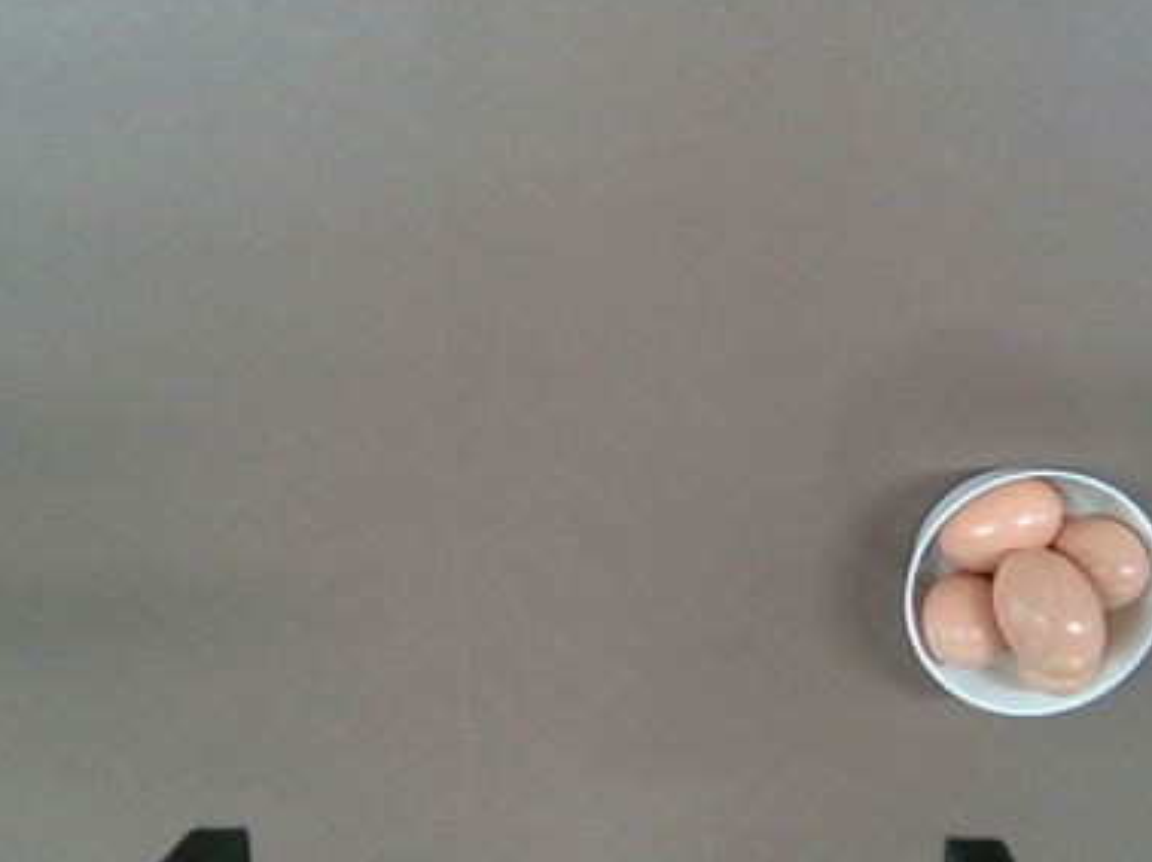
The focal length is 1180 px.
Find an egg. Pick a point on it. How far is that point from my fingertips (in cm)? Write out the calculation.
Where the fingertips would meet: at (606, 860), depth ≈ 16.4 cm
Egg: at (1019, 516), depth ≈ 52.9 cm
Ahead = object depth - fingertip depth = 52.9 - 16.4 = 36.5 cm
Right of the fingertips ≈ 16.1 cm
Down from the fingertips ≈ -2.2 cm
Distance = √(ahead² + right² + down²) = √(36.5² + 16.1² + (-2.2)²) = 40.0 cm
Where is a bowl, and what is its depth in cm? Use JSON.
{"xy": [992, 686], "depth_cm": 54.7}
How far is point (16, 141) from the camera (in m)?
0.53
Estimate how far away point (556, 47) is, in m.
0.52
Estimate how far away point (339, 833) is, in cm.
62.1
